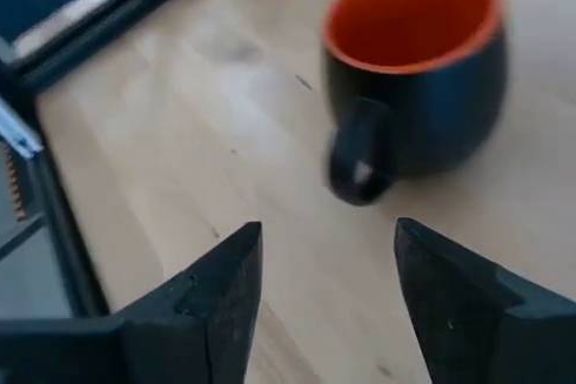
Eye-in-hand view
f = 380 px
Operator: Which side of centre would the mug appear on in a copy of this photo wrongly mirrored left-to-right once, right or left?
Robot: Left.
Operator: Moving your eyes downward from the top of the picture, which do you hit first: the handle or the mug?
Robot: The mug.
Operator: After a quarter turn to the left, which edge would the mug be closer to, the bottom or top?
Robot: Top.
